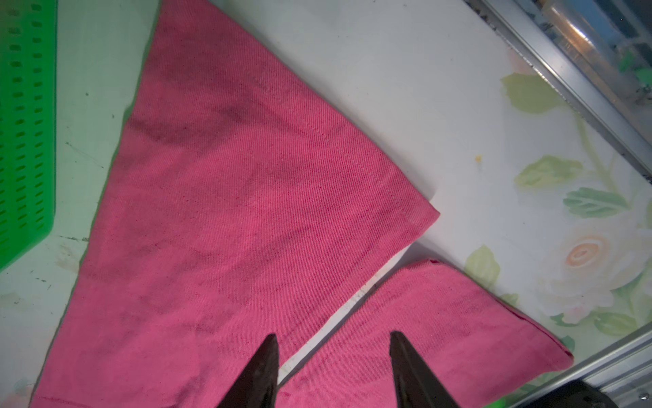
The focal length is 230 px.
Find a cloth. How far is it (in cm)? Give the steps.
Location: (256, 207)
Edge pixels: (102, 198), (363, 283)
Size in the image = √((363 − 102)² + (283 − 198)²) = 274 px
True size ≈ 22.6 cm
Depth = focal length × true size ÷ size in the image = 230 × 22.6 ÷ 274 = 19.0 cm
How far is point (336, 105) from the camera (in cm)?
15.2
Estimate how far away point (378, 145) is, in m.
0.16
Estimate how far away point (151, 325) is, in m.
0.24
